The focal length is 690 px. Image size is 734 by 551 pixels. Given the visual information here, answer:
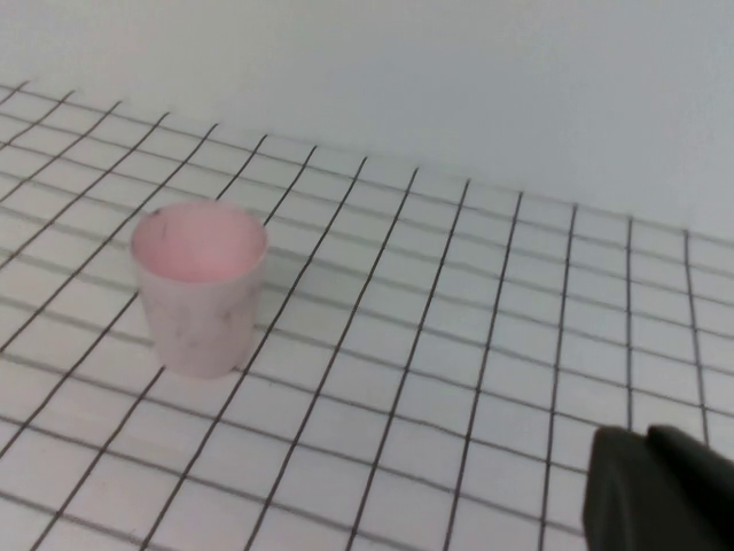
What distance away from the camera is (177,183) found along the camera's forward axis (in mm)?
561

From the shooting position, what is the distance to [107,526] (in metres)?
0.348

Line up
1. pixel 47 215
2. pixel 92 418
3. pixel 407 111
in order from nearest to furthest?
pixel 92 418
pixel 47 215
pixel 407 111

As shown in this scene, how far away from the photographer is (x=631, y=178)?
1.916ft

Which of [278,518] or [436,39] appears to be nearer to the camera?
[278,518]

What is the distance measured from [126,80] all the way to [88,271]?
22.9 centimetres

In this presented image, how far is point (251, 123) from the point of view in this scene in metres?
0.625

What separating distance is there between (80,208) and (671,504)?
508 mm

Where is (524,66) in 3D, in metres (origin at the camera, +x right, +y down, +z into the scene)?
(0.123, -0.173, 0.540)

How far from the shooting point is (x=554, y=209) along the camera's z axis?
0.601 metres

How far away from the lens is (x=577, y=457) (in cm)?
41.6

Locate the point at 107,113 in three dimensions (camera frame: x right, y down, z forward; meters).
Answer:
(-0.228, -0.157, 0.620)

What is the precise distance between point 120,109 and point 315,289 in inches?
11.03

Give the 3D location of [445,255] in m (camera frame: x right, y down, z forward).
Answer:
(0.062, -0.027, 0.538)

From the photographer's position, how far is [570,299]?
52.0cm

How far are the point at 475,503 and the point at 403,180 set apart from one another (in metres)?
0.305

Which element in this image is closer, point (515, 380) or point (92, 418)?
point (92, 418)

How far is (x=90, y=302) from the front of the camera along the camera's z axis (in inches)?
17.93

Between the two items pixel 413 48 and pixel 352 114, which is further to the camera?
pixel 352 114

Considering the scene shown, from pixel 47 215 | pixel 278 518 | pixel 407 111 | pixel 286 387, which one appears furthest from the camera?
pixel 407 111

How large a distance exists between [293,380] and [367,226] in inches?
6.60

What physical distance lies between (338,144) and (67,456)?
0.357 m

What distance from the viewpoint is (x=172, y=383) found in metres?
0.416
